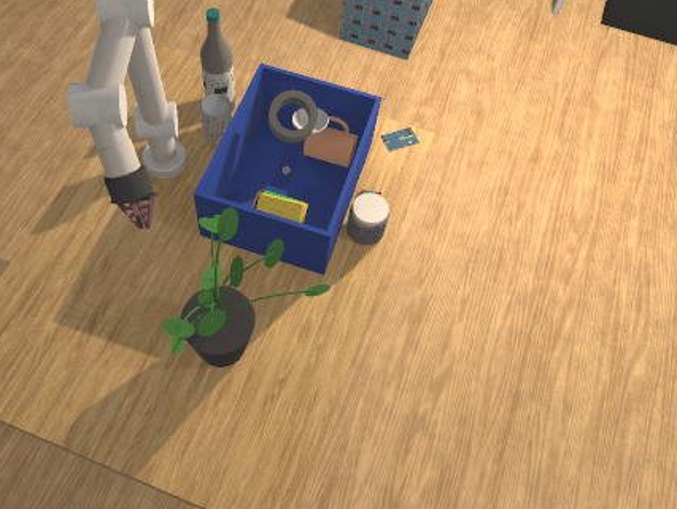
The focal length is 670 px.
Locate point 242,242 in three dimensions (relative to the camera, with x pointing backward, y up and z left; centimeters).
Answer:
(-148.5, 2.7, 21.6)

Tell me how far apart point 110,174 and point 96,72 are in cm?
17.8

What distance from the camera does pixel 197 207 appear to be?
4.633 feet

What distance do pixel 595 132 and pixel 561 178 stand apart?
28.4 centimetres

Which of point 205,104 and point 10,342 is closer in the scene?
point 10,342

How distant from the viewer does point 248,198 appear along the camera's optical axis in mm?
1577

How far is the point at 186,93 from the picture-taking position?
1.722 meters

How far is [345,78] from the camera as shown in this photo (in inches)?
104.51

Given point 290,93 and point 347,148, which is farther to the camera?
point 347,148

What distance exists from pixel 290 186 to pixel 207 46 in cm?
37.6

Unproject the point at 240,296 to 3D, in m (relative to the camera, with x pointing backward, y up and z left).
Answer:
(-1.310, -0.083, 0.194)

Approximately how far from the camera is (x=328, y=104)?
5.259ft

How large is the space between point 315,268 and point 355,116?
397 mm

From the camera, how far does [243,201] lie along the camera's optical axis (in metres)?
1.571

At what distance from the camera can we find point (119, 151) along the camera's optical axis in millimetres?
1157

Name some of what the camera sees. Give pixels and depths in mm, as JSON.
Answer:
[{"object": "bottle", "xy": [216, 61], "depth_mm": 1529}, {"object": "can", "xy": [215, 116], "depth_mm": 1556}, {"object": "mug", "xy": [332, 145], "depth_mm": 1585}]

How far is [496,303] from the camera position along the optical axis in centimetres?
222.8
